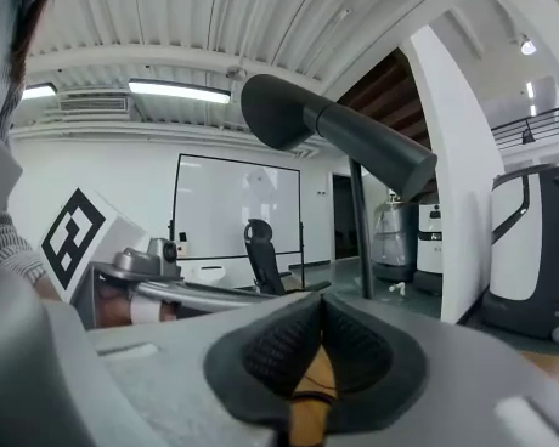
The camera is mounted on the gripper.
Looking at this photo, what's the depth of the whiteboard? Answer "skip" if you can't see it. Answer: Roughly 1.74 m from the viewpoint.
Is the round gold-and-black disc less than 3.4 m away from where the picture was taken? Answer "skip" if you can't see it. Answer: skip
